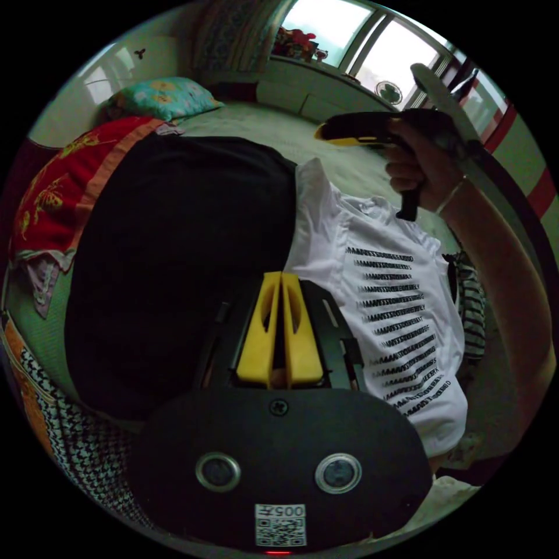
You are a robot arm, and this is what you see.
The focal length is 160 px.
the surface at (295, 418) vs the surface at (403, 336), which is further away
the surface at (403, 336)
Do you think the surface at (367, 338) or the surface at (247, 246) is closer to the camera?
the surface at (247, 246)
Next: the surface at (357, 181) or the surface at (272, 193), which is closer to the camera?
the surface at (272, 193)
how far away is the surface at (349, 312) from the camera in this shot
Report lengths in centimeters.
30.5cm
